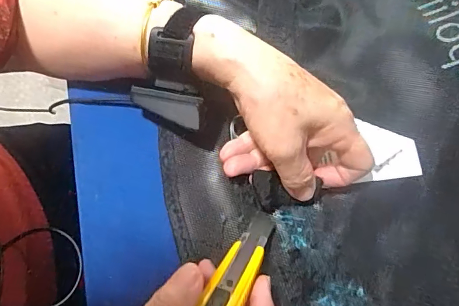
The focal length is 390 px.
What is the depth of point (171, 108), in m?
0.322
